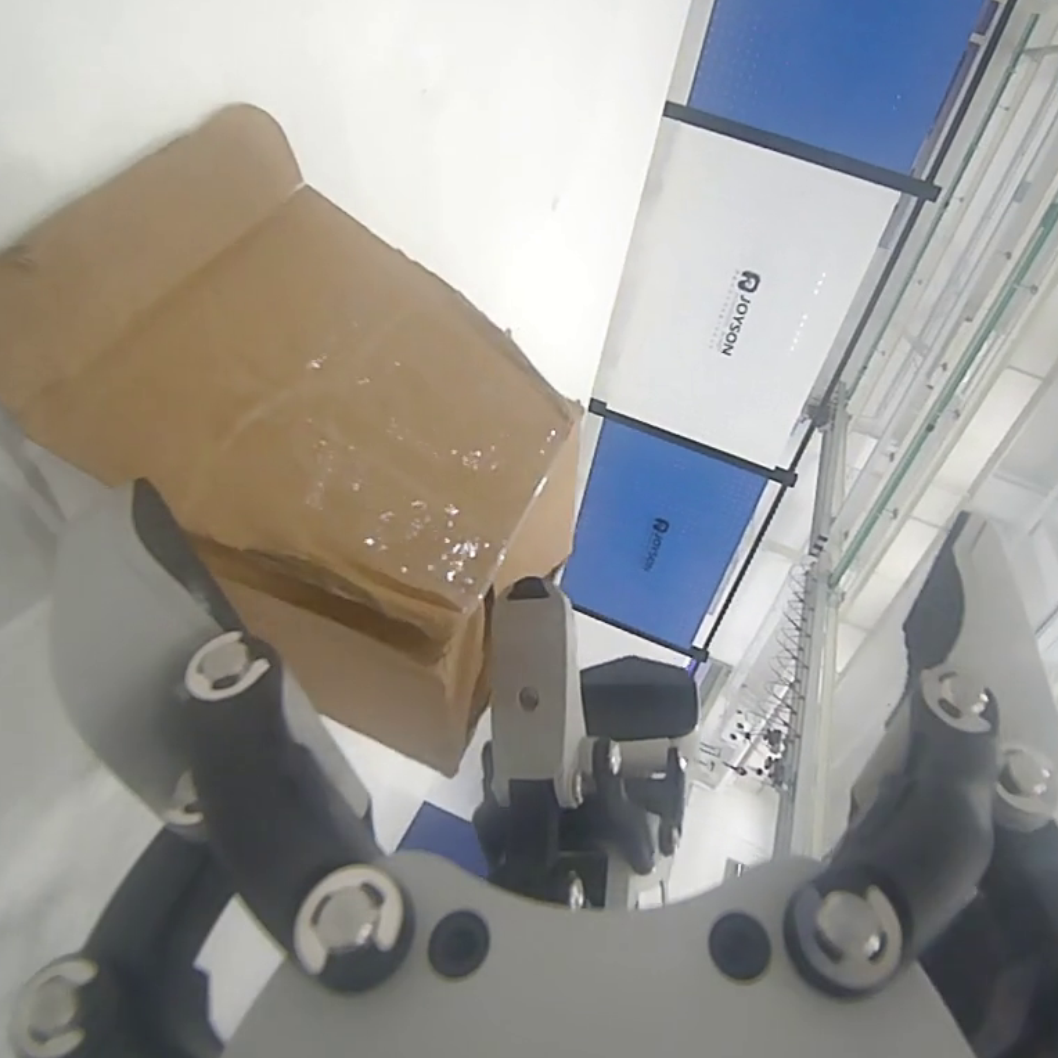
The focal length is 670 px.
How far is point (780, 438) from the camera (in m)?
3.297
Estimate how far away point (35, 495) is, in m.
0.119
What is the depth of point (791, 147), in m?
2.666
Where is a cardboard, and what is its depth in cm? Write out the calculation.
Pixel: (352, 443)
Opposite edges: (71, 204), (490, 594)
Size in the image = √((490 - 71)² + (594 - 204)²) = 572 px
Real size ≈ 9.7 cm
Depth = focal length × real size / size in the image = 670 × 9.7 / 572 = 11.4 cm
